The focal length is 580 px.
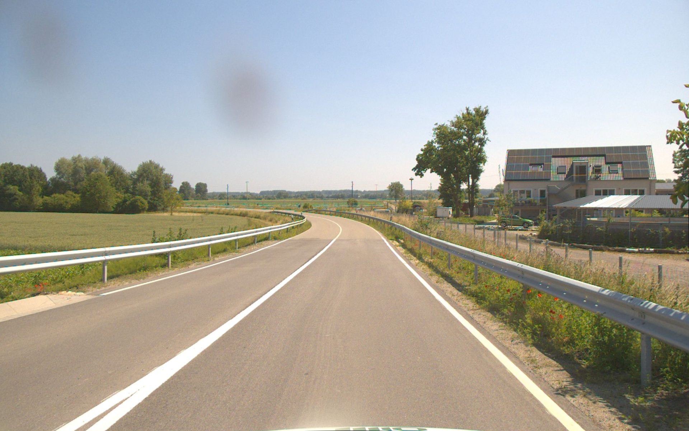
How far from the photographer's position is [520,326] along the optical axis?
7.94 meters

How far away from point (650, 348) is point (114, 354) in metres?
5.49

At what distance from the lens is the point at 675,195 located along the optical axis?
21.3 feet

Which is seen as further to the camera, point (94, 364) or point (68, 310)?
point (68, 310)

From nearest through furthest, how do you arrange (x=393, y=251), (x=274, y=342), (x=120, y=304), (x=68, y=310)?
1. (x=274, y=342)
2. (x=68, y=310)
3. (x=120, y=304)
4. (x=393, y=251)

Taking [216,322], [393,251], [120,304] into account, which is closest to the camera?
[216,322]

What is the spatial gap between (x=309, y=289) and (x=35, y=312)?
491cm

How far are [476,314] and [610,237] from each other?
37693mm

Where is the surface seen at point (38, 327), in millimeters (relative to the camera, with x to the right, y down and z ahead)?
(-4330, 1523, 8043)

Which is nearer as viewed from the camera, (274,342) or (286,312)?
(274,342)

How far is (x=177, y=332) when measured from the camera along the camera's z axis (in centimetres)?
745

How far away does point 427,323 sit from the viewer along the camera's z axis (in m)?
8.42

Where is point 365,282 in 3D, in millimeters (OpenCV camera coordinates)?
(360, 1554, 13456)

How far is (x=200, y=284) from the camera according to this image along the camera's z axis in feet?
42.6

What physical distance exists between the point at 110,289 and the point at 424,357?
27.8 ft

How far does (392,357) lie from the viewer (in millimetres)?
6384

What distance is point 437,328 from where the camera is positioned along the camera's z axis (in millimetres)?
8037

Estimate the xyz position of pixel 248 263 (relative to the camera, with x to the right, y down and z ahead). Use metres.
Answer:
(-3.24, 1.57, 18.45)

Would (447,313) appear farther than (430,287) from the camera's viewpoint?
No

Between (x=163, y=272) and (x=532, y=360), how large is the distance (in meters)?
12.3

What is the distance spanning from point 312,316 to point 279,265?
8.72 meters

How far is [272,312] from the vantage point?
29.3 ft

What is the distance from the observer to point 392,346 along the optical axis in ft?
22.7
